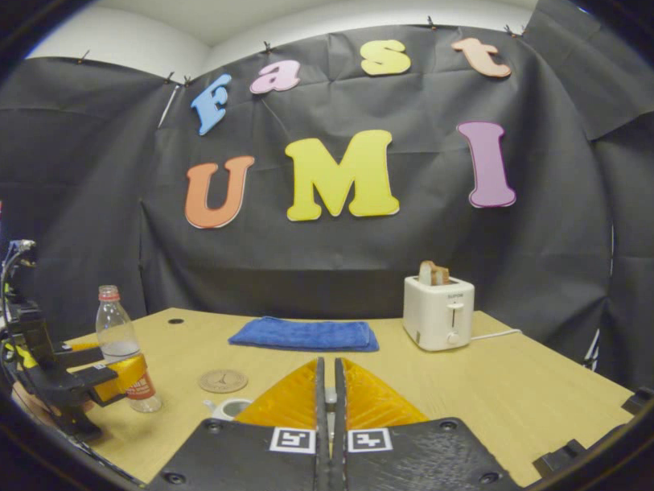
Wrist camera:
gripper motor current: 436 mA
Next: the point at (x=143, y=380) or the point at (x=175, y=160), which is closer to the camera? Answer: the point at (x=143, y=380)
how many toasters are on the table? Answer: there is one toaster.
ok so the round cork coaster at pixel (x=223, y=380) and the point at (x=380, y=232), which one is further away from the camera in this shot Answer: the point at (x=380, y=232)
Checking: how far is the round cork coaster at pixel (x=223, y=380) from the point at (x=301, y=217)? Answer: roughly 23.9 inches
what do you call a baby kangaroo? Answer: a joey
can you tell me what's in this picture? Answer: a gripper reaches over a wooden desk holding a few household items, with colorful letters hung on a black cloth behind it.
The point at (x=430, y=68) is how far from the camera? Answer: roughly 27.9 inches
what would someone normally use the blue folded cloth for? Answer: wiping or drying things
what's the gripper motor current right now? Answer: 436 mA
